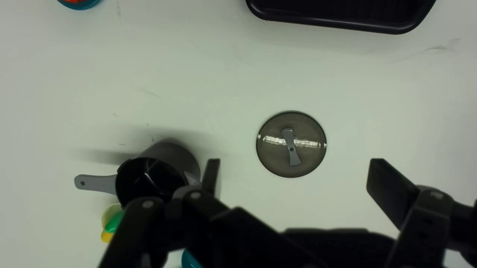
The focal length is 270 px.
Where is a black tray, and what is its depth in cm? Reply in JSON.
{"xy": [328, 23], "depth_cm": 37.1}
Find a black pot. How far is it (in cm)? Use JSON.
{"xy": [175, 155], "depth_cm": 41.7}
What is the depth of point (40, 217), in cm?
54.1
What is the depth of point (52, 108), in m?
0.47
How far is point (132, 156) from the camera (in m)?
0.48
